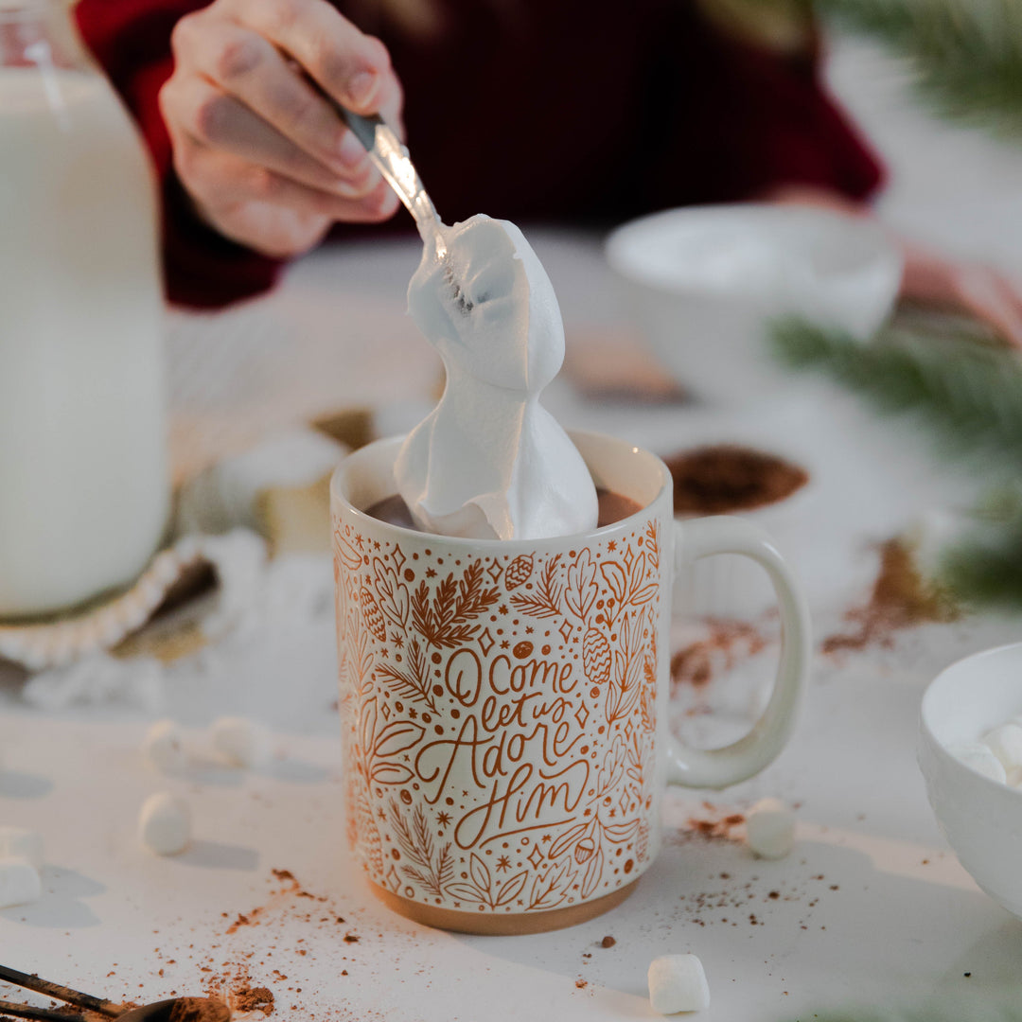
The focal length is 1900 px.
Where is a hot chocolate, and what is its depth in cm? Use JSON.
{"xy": [603, 497], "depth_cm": 51.4}
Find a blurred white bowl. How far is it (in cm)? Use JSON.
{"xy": [749, 285], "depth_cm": 82.0}
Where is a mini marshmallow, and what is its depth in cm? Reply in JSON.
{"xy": [980, 761], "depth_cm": 46.0}
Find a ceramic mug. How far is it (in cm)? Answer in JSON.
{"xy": [527, 699], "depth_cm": 46.5}
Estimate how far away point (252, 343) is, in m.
0.868
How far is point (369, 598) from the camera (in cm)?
47.4
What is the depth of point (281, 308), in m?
0.922
